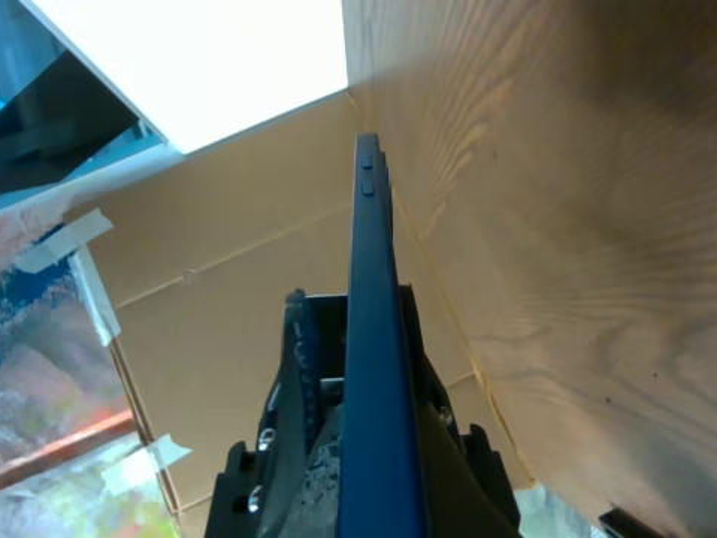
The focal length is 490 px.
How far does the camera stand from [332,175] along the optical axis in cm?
93.8

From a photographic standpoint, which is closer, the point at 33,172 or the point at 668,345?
the point at 668,345

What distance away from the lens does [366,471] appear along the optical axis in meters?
0.064

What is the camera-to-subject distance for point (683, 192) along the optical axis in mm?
223

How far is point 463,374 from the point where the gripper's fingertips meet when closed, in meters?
0.811

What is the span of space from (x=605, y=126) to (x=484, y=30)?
0.131 meters

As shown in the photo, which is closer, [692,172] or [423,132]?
[692,172]

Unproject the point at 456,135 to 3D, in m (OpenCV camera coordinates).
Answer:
(0.098, -0.133, 0.480)

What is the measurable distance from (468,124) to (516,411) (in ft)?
1.501

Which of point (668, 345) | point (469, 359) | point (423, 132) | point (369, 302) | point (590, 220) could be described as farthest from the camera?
point (469, 359)

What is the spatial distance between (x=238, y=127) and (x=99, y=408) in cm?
59.7

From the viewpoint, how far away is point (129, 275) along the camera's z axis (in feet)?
3.152

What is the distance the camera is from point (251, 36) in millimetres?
708

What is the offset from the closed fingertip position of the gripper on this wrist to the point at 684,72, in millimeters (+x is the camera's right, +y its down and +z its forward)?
(133, -115, 100)

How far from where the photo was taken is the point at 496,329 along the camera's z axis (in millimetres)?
634

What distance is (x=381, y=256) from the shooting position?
10.7 cm

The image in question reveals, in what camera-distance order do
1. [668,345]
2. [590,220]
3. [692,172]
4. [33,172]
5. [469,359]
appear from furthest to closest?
1. [33,172]
2. [469,359]
3. [590,220]
4. [668,345]
5. [692,172]

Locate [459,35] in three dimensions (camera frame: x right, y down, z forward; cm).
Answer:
(8.0, -18.5, 38.0)

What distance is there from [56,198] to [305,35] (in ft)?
2.049

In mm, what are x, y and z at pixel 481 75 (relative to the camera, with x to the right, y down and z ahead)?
(96, -150, 372)

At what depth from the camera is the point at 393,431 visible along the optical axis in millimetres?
70

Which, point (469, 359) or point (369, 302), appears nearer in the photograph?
point (369, 302)

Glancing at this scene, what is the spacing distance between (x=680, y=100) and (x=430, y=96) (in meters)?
0.327

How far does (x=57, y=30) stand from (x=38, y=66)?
27.3 cm

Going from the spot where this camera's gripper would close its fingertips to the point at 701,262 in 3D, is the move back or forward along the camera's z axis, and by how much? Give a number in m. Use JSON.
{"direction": "forward", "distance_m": 0.135}

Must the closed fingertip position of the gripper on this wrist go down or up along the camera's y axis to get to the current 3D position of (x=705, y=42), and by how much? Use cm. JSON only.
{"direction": "up", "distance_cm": 12.1}

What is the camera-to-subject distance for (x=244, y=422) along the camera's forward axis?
89.4 centimetres
